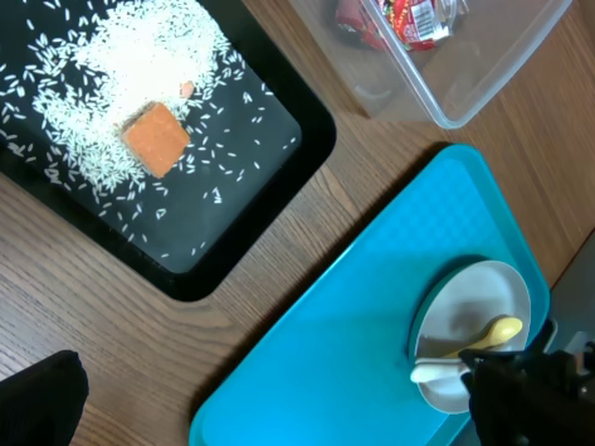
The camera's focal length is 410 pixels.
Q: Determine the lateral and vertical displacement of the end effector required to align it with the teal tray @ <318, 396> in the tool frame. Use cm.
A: right by 4.0 cm; down by 26.4 cm
